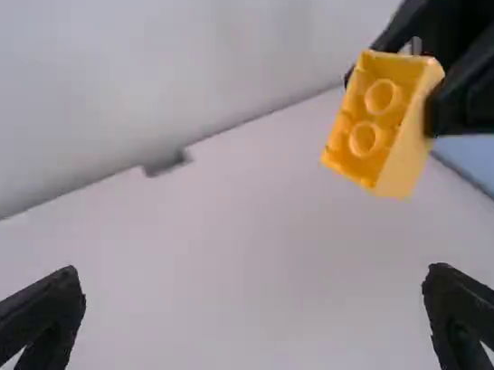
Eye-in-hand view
How should the TCP move, along its own three axes, to reach the block? No need to be exact. Tell me briefly. Should be 4 cm right, 2 cm up and 4 cm forward.
